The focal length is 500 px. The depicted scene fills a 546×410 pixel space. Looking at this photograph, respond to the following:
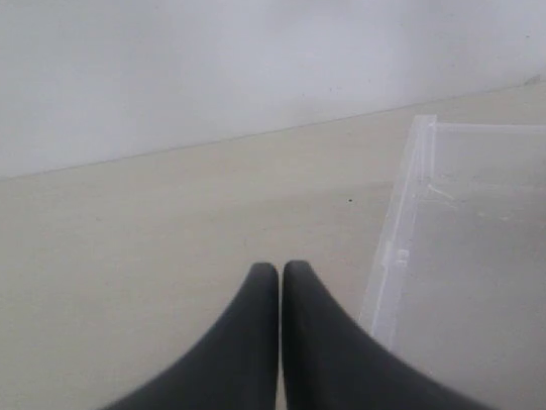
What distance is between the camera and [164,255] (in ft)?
1.30

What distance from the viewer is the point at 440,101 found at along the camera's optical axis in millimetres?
563

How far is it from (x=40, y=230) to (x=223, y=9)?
270mm

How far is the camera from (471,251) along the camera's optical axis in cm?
35.4

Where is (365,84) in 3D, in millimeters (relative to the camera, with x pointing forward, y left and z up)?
(543, -103, 133)

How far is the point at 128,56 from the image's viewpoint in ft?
1.62

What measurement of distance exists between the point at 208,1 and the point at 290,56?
0.10 m

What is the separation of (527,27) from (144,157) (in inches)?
17.39

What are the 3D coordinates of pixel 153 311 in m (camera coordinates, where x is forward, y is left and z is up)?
(0.344, 0.081, -0.072)

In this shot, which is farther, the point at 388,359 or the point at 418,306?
the point at 418,306

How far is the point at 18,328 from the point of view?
0.36 metres

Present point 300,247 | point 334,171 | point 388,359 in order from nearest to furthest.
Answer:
point 388,359
point 300,247
point 334,171

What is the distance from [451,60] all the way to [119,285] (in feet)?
1.35

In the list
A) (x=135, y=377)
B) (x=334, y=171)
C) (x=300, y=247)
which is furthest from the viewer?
(x=334, y=171)

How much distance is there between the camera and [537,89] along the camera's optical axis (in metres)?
0.54

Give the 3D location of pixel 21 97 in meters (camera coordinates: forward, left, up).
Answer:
(0.507, 0.254, 0.109)

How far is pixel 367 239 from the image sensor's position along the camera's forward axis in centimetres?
36.3

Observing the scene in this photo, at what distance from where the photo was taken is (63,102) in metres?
0.51

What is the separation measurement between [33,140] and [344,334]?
1.758 ft

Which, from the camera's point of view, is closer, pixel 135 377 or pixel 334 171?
pixel 135 377

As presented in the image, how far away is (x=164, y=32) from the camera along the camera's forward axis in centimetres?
48.3

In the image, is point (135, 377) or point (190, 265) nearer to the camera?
point (135, 377)

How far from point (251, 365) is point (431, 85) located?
0.54 meters
